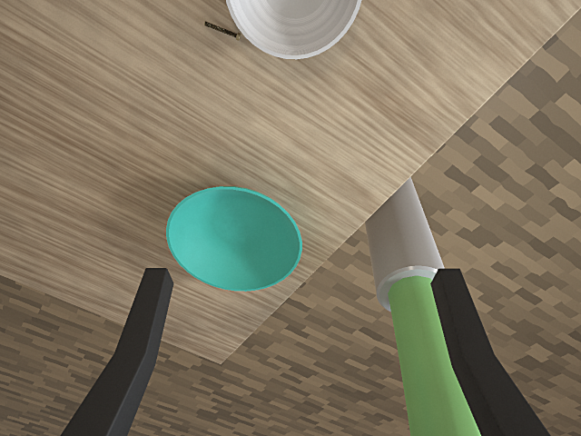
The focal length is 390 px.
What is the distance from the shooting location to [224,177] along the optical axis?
42.6 cm

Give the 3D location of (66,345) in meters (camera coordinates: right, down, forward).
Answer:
(-1.272, 0.725, 2.237)

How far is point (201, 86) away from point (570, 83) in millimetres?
1328

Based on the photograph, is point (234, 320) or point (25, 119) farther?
point (234, 320)

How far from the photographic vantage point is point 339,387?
2.347 meters

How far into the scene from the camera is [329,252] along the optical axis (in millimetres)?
483

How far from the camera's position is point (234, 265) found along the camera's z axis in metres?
0.483

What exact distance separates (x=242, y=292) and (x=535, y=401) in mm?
2546

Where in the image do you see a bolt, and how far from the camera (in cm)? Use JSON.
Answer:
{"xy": [222, 30], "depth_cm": 33.3}

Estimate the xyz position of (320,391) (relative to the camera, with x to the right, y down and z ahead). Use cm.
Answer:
(18.5, 105.5, 238.8)

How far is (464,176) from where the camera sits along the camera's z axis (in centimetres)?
145.2

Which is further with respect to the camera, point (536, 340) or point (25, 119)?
point (536, 340)

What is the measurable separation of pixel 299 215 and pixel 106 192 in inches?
8.65

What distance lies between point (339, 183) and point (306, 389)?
223.1cm

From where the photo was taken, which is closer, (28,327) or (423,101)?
(423,101)

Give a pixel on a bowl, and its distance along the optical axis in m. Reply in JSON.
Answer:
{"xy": [234, 238], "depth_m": 0.471}

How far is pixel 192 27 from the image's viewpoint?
33.7 centimetres

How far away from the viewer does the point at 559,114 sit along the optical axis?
1295 millimetres

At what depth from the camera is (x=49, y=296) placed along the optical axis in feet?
6.519
